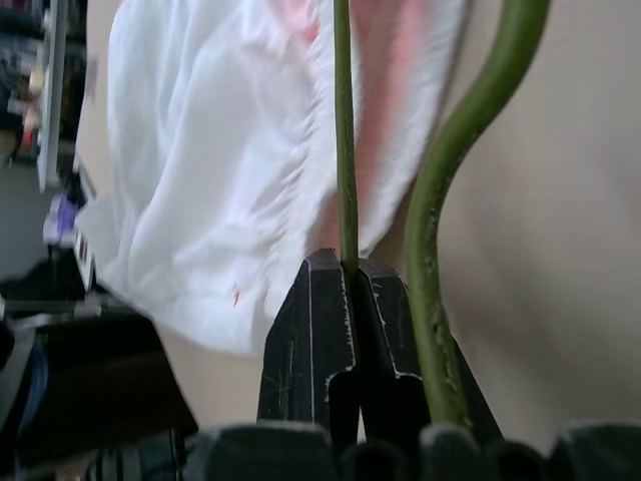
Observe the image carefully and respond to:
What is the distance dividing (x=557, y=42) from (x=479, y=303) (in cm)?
6.5

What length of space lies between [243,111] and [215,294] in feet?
0.310

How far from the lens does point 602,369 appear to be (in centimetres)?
8.5

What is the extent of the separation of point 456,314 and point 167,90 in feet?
0.805

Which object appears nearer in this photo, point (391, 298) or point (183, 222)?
point (391, 298)

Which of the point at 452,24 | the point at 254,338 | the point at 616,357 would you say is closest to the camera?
the point at 616,357

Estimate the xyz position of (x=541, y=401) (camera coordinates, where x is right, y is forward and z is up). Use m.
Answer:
(0.054, 0.094, -0.039)

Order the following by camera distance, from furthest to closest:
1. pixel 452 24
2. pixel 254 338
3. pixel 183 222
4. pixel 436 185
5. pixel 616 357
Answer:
pixel 183 222
pixel 254 338
pixel 452 24
pixel 616 357
pixel 436 185

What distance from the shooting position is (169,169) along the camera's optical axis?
246 mm

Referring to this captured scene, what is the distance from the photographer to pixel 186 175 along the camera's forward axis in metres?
0.228

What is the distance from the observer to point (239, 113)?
0.188 m

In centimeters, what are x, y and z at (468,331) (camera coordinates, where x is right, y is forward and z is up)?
(4.1, 10.7, -2.6)

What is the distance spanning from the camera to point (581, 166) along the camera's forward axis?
0.284 ft

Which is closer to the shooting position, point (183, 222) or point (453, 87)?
point (453, 87)

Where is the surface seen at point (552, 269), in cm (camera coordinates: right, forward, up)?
(5.5, 9.1, -0.7)

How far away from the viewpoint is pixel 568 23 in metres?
0.089

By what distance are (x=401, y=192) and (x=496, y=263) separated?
33 millimetres

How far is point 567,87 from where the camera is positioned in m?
0.089

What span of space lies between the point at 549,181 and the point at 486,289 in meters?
0.030

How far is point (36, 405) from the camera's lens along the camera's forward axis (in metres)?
0.728

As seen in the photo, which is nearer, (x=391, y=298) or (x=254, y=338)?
(x=391, y=298)

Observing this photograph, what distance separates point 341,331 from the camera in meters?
0.062

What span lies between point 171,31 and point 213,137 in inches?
4.30
